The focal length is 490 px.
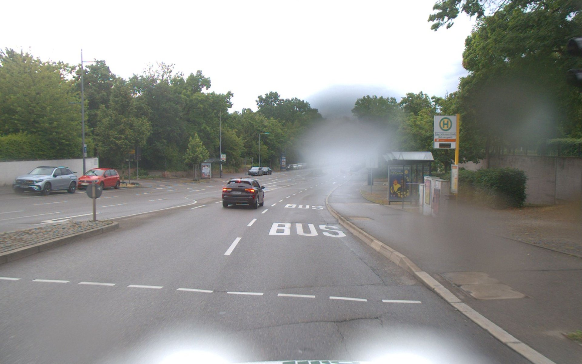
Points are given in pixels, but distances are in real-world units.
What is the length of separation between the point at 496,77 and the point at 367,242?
10867mm

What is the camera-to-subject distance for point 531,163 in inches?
1037

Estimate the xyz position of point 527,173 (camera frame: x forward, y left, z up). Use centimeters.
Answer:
(2686, -1270, 32)

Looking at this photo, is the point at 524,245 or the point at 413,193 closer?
the point at 524,245

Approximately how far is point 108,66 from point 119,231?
54.7 m

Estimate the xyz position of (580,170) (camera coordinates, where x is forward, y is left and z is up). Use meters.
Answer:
(21.49, -12.49, 0.37)

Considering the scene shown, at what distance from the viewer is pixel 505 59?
58.3ft

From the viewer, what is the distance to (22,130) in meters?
38.1

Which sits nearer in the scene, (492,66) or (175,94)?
(492,66)

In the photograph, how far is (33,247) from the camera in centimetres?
883

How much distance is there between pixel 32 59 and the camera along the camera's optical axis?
131 feet

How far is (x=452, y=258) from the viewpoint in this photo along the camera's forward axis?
877cm

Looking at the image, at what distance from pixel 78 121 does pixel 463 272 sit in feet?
146

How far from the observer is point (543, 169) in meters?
24.8

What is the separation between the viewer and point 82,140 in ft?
153

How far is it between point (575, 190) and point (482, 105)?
5841 millimetres

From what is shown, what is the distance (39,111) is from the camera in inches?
1551

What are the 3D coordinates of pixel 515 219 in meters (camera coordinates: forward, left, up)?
(16.38, -7.35, -1.28)

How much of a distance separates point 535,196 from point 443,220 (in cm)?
1202

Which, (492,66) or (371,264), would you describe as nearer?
(371,264)

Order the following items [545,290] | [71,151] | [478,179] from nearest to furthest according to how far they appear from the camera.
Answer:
[545,290]
[478,179]
[71,151]

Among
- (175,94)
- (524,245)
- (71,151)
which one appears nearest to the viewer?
(524,245)

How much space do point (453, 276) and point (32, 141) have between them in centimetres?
3932
